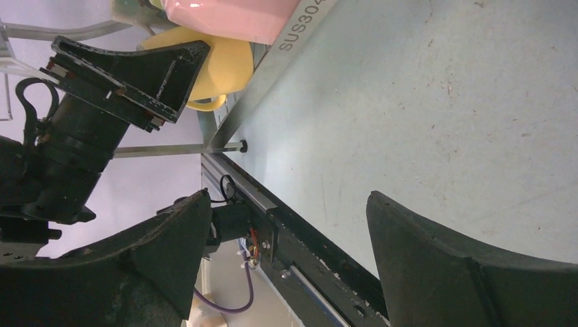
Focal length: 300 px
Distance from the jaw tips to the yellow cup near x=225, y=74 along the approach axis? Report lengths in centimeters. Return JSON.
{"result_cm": 18.6}
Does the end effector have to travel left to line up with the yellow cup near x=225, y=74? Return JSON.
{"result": true}
